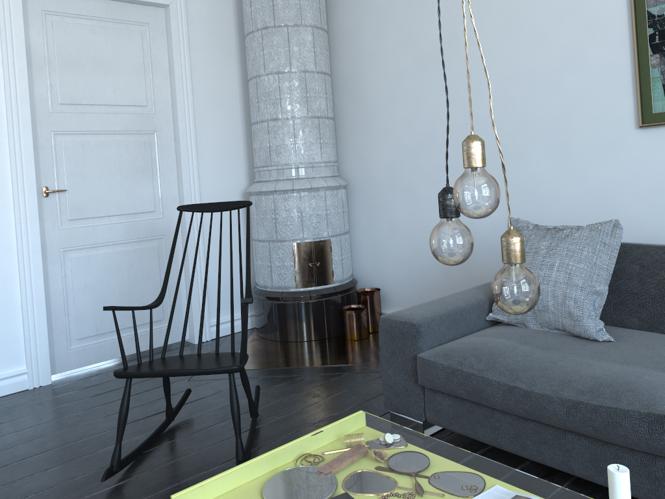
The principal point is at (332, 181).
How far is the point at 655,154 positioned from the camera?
266 centimetres

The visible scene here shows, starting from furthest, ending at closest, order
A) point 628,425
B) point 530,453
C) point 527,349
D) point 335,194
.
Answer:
point 335,194 → point 527,349 → point 530,453 → point 628,425

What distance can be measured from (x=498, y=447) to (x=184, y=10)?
334 centimetres

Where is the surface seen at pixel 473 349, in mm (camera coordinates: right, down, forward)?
(545, 651, 2218)

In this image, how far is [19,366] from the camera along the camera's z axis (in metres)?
3.27

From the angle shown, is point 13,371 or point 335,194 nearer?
point 13,371

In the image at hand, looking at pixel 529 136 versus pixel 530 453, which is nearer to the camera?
pixel 530 453

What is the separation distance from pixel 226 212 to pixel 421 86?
1666 mm

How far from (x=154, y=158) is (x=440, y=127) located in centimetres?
193

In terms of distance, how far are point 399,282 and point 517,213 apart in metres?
1.05

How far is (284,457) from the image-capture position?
32.6 feet

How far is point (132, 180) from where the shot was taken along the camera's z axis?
3802 mm

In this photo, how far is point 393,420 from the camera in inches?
96.5

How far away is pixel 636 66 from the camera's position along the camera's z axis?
105 inches

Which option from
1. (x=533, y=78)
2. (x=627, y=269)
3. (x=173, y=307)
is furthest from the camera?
(x=533, y=78)

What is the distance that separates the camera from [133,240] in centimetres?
379

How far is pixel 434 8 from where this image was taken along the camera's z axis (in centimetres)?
356

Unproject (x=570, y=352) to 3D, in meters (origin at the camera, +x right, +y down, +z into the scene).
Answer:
(0.88, 0.63, 2.12)

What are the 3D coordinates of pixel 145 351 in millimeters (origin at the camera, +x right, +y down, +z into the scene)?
(-1268, 1153, 3885)

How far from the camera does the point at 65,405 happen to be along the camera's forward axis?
2.99m

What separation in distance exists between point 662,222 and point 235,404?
2067 millimetres

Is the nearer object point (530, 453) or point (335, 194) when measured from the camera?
point (530, 453)

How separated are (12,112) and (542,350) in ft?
9.97
